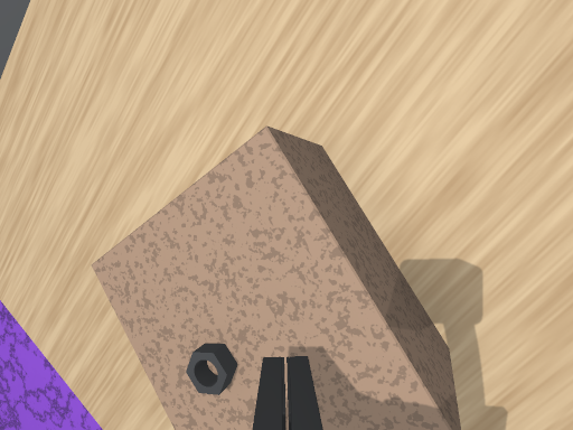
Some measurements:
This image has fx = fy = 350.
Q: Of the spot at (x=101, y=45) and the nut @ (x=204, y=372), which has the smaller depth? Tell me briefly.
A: The nut @ (x=204, y=372) sits closer.
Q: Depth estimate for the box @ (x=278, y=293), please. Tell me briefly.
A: 15.4 cm or so.
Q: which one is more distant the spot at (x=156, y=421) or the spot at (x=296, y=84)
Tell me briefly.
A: The spot at (x=156, y=421) is further away.
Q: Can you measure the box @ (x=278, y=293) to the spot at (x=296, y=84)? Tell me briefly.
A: Close to 14.7 cm.
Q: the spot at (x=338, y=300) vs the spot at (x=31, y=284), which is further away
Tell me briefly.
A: The spot at (x=31, y=284) lies farther out.
